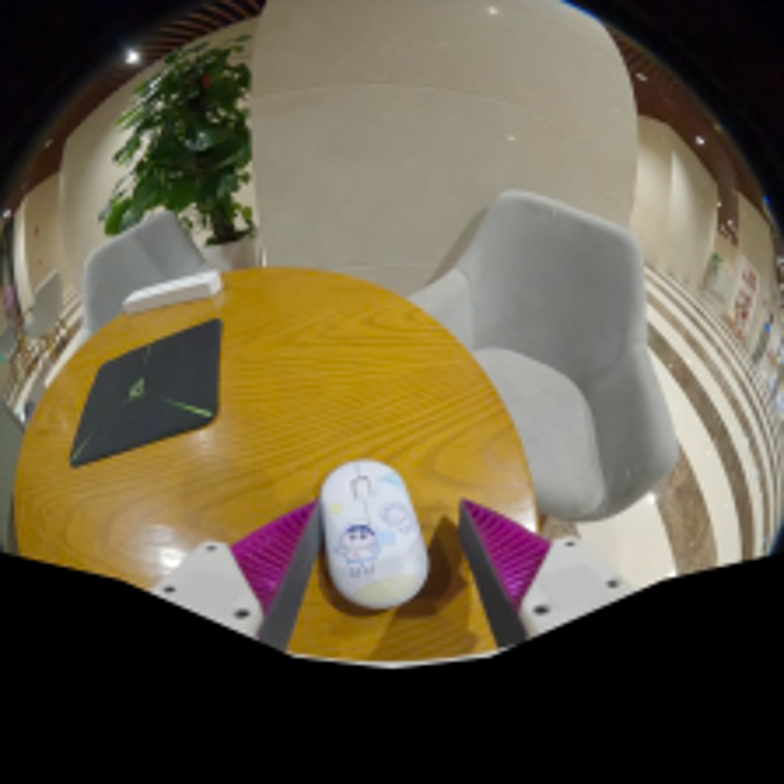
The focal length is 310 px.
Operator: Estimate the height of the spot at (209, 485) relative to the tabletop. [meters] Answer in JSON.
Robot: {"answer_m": 0.000}
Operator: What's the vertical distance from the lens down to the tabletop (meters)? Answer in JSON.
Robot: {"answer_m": 0.205}
